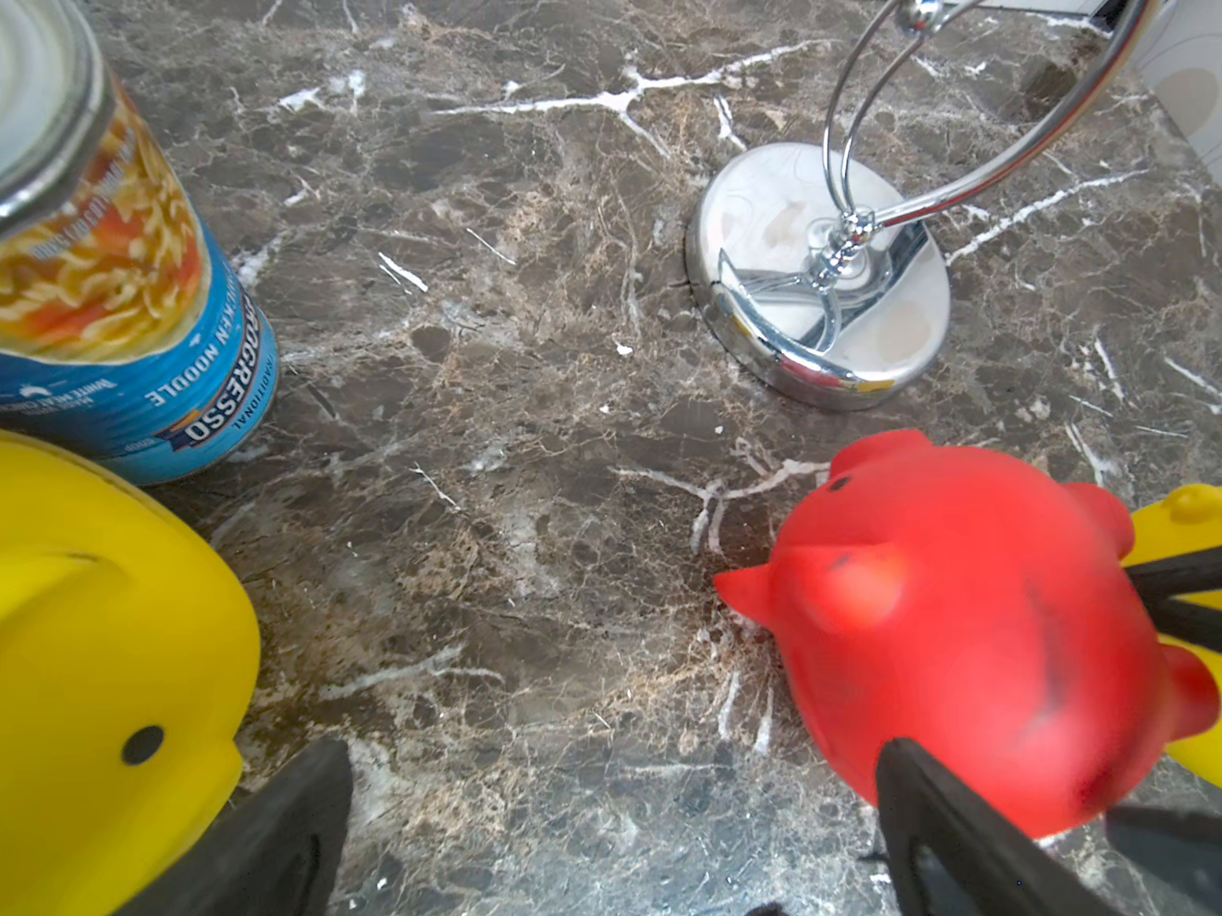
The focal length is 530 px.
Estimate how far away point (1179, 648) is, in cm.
15.1
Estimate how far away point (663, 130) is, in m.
0.302
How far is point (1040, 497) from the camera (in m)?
0.146
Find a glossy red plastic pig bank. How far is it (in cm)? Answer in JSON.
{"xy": [944, 597], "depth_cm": 13.8}
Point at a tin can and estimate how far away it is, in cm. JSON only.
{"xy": [59, 302], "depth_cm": 11.6}
